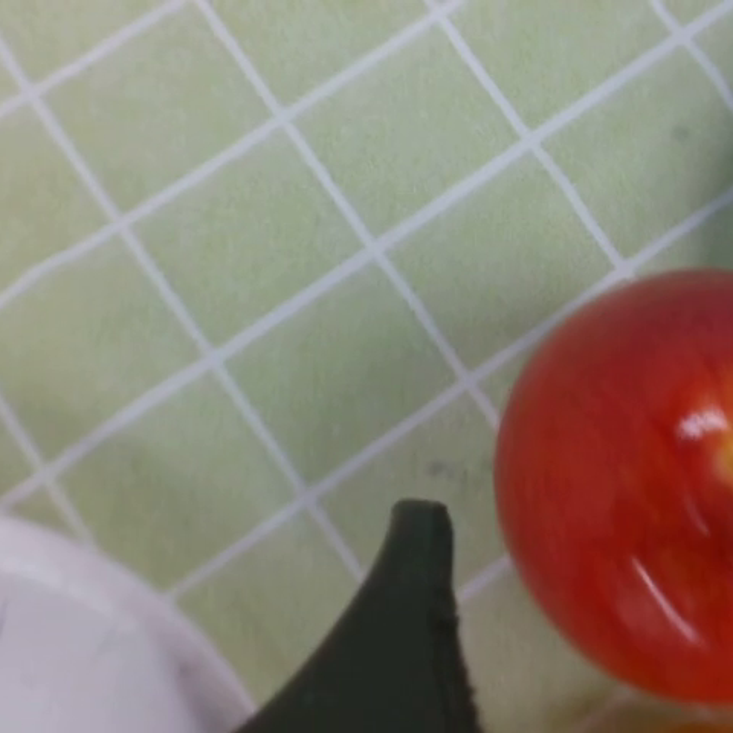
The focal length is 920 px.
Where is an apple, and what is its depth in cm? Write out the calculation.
Pixel: (684, 477)
Edge pixels: (685, 271), (685, 700)
Apparent span = 700 - 271 = 429 px
Actual span ≈ 7.9 cm
Distance from the camera = focal length × actual span / apparent span = 920 × 7.9 / 429 = 16.9 cm
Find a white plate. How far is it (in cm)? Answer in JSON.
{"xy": [29, 634], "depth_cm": 21.5}
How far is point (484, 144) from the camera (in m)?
0.235
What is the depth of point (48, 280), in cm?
23.1
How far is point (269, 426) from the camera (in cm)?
22.5
